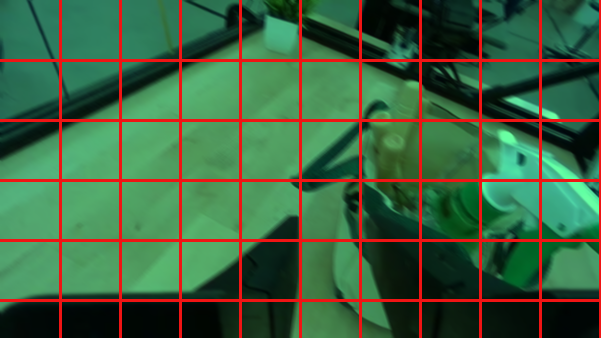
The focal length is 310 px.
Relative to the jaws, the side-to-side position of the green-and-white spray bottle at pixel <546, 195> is 12.4 centimeters to the right.
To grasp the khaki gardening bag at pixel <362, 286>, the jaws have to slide right.
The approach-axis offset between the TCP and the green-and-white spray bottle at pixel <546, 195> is 5.5 centimeters.
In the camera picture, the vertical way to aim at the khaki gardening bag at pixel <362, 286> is down.
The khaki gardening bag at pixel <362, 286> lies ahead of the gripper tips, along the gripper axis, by 10.0 centimeters.
